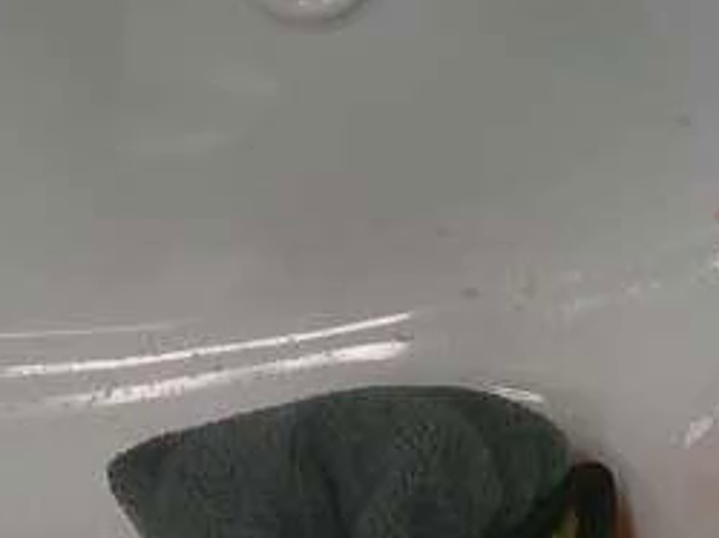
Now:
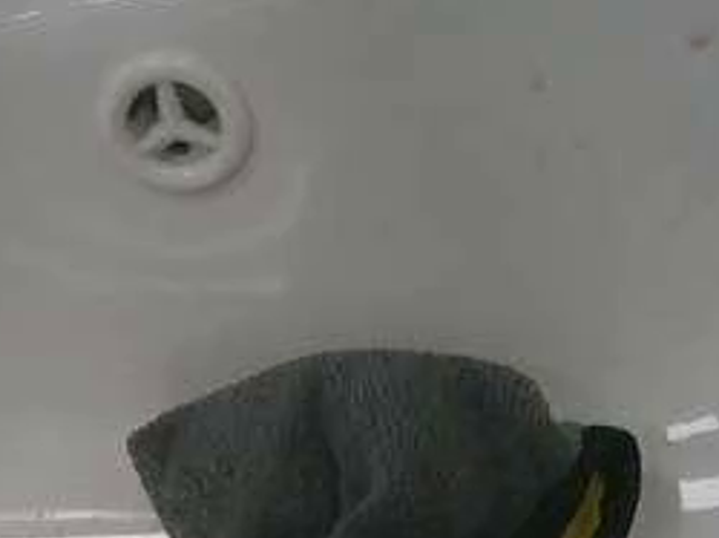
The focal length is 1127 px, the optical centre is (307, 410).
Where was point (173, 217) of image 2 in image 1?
[305, 48]
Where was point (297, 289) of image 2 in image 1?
[426, 103]
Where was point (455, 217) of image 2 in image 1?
[575, 12]
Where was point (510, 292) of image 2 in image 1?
[629, 80]
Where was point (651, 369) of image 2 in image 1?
out of view
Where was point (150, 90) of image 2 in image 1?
out of view
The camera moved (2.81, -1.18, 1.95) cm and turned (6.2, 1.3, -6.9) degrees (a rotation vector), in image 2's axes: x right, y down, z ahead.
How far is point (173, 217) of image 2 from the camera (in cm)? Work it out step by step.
Same point in image 1: (305, 48)
Lens distortion: small
Corrected for the turn = (305, 48) rotated by (-6.2, -1.3, 6.9) degrees = (315, 179)
Disparity in x = 315 - 173 = 142 px
Pixels from centre = 315 - 307 = 8 px
Depth = (focal length * move right - pixels from centre * move ahead) / disparity = (1127 * 2.81 - 8 * 1.95) / 142 = (3166.87 - 15.6) / 142 = 3151.27 / 142 = 22.2 cm
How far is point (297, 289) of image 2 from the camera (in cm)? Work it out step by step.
Same point in image 1: (426, 103)
Lens distortion: small
Corrected for the turn = (426, 103) rotated by (-6.2, -1.3, 6.9) degrees = (426, 245)
Disparity in x = 426 - 297 = 129 px
Pixels from centre = 426 - 307 = 119 px
Depth = (focal length * move right - pixels from centre * move ahead) / disparity = (1127 * 2.81 - 119 * 1.95) / 129 = (3166.87 - 232.05) / 129 = 2934.82 / 129 = 22.8 cm
